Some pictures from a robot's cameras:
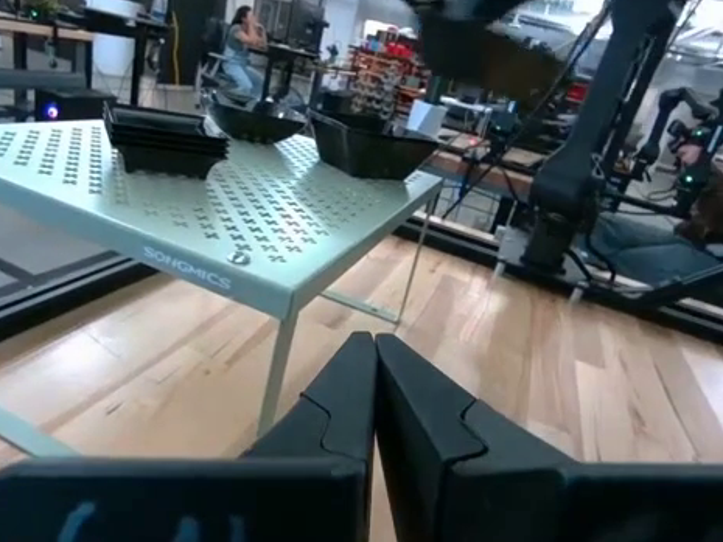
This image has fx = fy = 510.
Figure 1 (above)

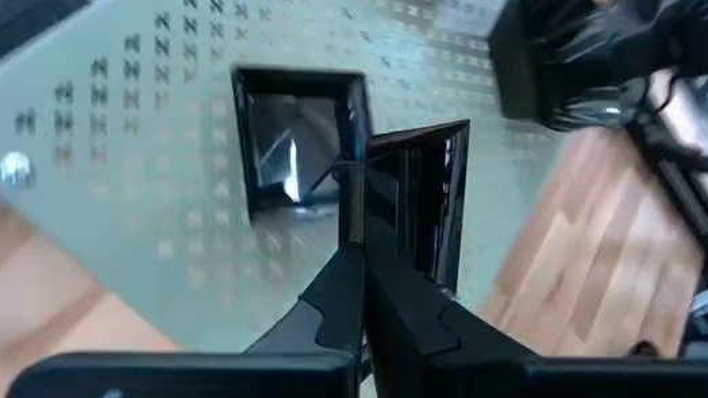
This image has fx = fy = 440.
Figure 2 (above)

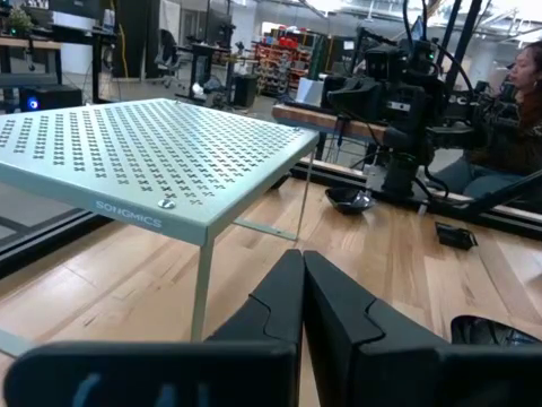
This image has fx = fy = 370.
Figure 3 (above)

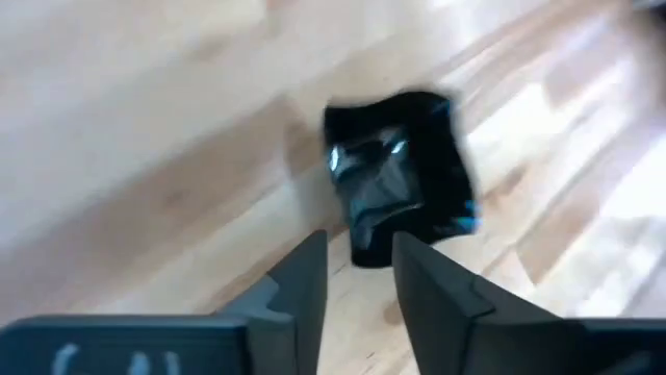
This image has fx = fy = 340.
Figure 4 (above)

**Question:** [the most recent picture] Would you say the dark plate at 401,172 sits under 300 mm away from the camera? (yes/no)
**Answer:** Yes.

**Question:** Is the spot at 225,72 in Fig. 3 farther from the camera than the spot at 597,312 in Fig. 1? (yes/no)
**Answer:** Yes.

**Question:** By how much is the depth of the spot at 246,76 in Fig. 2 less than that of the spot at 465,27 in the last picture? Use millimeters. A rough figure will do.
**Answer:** 50 mm.

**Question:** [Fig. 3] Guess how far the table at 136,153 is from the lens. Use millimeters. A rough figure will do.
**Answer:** Approximately 266 mm.

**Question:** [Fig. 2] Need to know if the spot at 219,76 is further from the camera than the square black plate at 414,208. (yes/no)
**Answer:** Yes.

